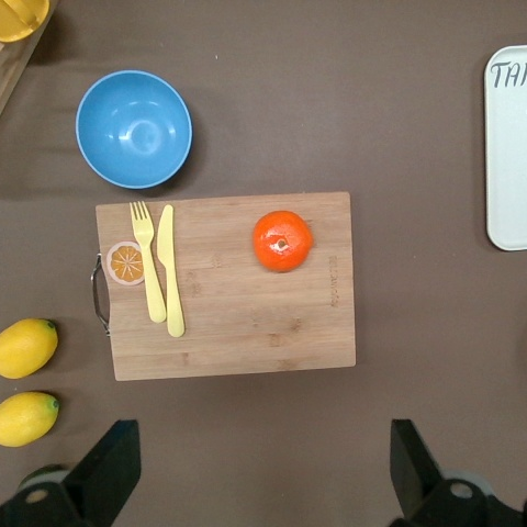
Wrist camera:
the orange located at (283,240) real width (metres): 0.07
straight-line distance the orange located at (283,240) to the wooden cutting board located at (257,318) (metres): 0.13
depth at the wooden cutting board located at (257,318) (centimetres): 57
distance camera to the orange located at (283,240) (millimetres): 499
